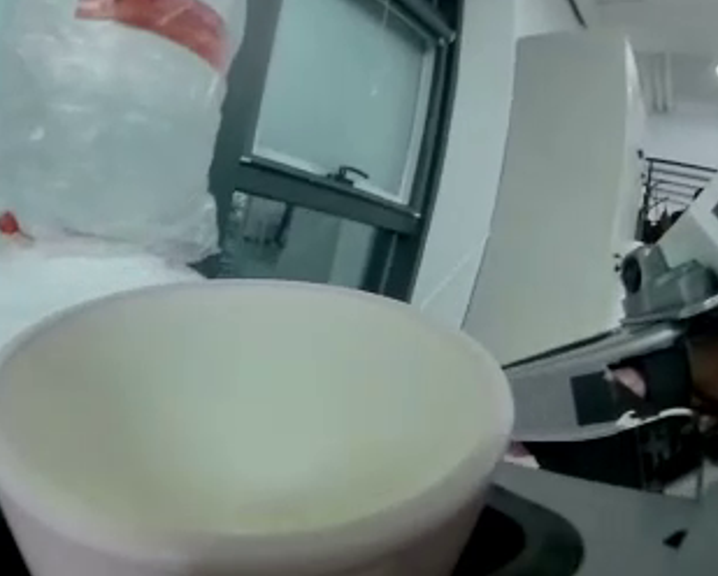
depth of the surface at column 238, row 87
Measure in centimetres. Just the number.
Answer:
78.3
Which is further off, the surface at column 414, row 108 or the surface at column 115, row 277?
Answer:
surface at column 414, row 108
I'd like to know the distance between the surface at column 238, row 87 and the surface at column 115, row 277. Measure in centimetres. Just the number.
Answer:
73.2
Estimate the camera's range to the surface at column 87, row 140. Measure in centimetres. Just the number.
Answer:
21.0
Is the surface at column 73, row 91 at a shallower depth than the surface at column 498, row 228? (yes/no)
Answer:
yes
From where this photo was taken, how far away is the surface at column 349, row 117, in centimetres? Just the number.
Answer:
116.2
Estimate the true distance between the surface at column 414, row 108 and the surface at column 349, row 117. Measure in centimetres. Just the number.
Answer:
37.9
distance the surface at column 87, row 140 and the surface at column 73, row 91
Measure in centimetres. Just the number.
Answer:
4.2
